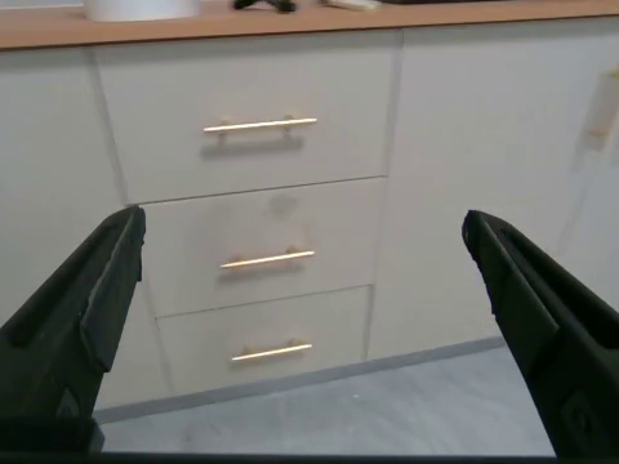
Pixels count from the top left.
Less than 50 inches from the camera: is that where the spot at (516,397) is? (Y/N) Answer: Y
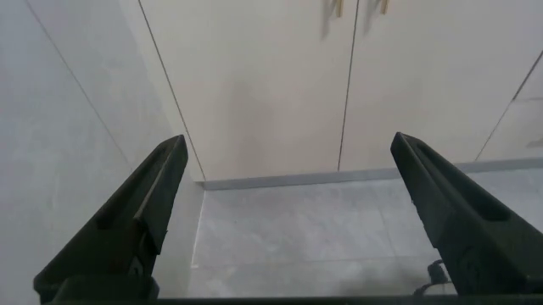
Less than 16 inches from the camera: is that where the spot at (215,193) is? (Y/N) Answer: N
